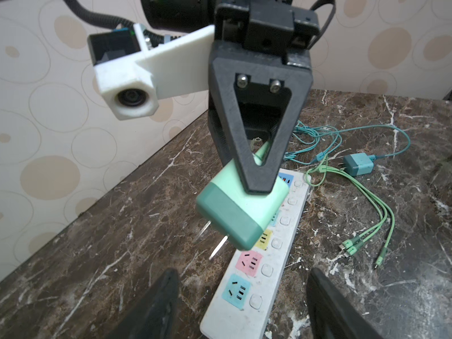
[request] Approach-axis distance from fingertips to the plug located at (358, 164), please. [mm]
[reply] Roughly 288 mm ahead of the tips.
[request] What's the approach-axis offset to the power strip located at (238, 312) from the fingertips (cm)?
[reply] 8.5 cm in the pointing direction.
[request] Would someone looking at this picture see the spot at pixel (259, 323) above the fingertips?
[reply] No.
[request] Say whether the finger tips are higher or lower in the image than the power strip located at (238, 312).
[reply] The finger tips are higher in the image.
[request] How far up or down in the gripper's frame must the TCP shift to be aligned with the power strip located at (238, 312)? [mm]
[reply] Go 191 mm down.
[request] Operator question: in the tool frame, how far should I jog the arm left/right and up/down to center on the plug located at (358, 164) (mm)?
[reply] The gripper should go 238 mm right and 79 mm down.
